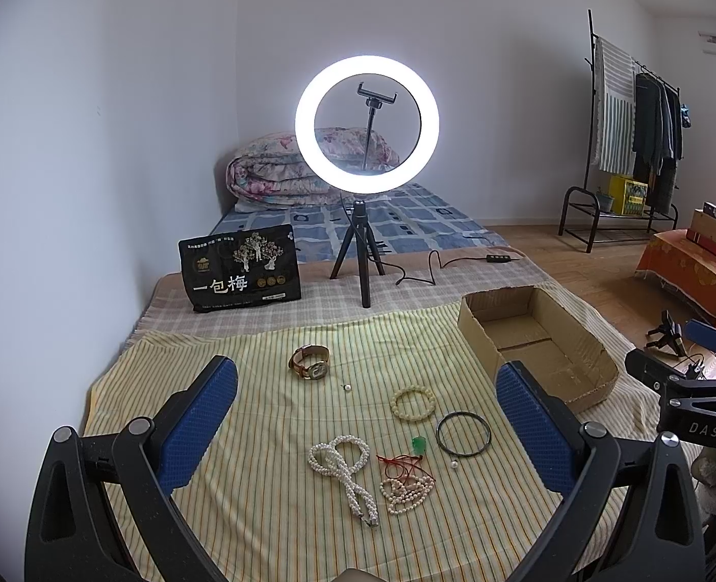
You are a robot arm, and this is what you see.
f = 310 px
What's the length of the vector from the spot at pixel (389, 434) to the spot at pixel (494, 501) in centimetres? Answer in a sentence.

The direct distance between the spot at pixel (389, 434) and the spot at pixel (494, 501) works out to 15 cm.

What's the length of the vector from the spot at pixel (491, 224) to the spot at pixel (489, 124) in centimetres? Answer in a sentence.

The direct distance between the spot at pixel (491, 224) and the spot at pixel (489, 124) works out to 69 cm.

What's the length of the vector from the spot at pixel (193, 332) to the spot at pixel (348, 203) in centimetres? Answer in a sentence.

The direct distance between the spot at pixel (193, 332) and the spot at pixel (348, 203) works out to 97 cm.

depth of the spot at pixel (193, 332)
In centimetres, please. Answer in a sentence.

The spot at pixel (193, 332) is at a depth of 52 cm.

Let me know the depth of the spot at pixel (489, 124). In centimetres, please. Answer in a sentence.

The image puts the spot at pixel (489, 124) at a depth of 166 cm.

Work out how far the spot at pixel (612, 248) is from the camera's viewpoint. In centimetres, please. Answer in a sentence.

Measured from the camera, the spot at pixel (612, 248) is 168 cm away.

